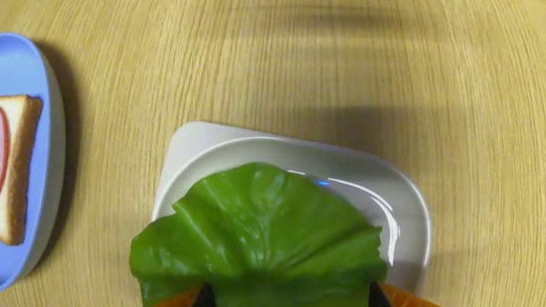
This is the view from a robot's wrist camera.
> Is the camera closer to the point at <224, 294> than to the point at <507, 47>?
a. No
b. Yes
b
> Is the camera closer to the point at <144, 75> than to the point at <59, 141>?
a. Yes
b. No
b
> Is the camera closer to the point at <75, 5> than to the point at <251, 147>?
a. Yes
b. No
b
> Please tell me the depth of the point at <263, 39> as seen from the camera.
a. 18.4 centimeters
b. 36.0 centimeters
a
> In three-dimensional space, how far apart are the point at <263, 39> and the point at <507, 47>?
a. 16.7 centimeters
b. 9.8 centimeters
c. 28.7 centimeters
d. 49.2 centimeters
a
